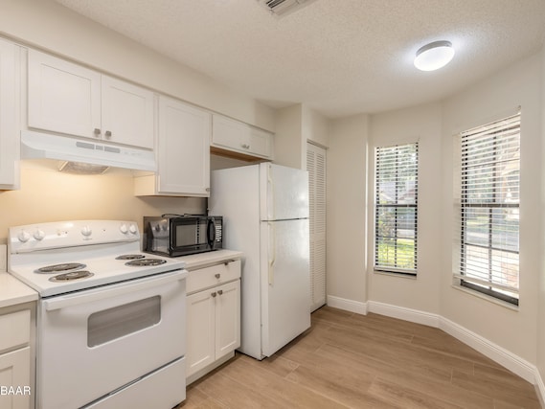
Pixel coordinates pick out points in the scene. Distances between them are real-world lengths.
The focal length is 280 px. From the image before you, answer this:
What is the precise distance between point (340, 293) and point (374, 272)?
53 centimetres

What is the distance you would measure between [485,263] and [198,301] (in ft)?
8.70

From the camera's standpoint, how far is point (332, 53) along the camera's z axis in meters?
2.26

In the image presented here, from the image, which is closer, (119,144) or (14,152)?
(14,152)

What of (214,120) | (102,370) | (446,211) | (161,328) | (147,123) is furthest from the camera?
(446,211)

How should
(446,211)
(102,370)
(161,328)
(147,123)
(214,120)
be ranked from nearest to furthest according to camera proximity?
(102,370)
(161,328)
(147,123)
(214,120)
(446,211)

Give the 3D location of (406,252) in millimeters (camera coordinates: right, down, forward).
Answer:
(1629, 585, 3538)

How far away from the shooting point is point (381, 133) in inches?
146

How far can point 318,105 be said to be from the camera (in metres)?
3.37

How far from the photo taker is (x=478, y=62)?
2.44 m

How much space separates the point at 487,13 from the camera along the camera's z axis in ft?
6.01

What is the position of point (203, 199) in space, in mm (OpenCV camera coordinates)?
(-737, -50, 2978)

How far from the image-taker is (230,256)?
7.87 ft

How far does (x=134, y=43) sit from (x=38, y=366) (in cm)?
210

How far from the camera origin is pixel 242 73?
8.36ft

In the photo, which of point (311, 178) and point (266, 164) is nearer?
point (266, 164)

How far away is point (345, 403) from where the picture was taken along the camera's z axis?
198cm

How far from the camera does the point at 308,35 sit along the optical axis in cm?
204

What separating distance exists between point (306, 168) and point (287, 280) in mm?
1408

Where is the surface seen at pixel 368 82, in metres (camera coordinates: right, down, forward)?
(0.92, -1.18, 2.80)

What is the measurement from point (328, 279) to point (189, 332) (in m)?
2.35

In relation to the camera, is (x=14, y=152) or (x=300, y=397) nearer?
(x=14, y=152)

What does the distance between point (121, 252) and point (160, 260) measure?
45 cm
